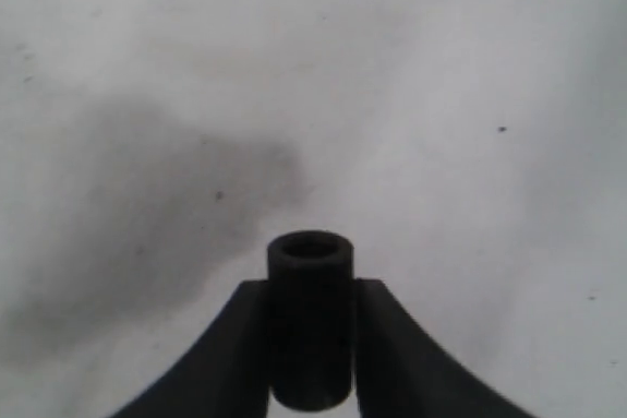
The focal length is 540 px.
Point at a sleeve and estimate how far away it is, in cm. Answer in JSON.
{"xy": [310, 355], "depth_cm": 11.0}
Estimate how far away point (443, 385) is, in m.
0.076
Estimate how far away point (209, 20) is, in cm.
17.1
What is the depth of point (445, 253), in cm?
20.3
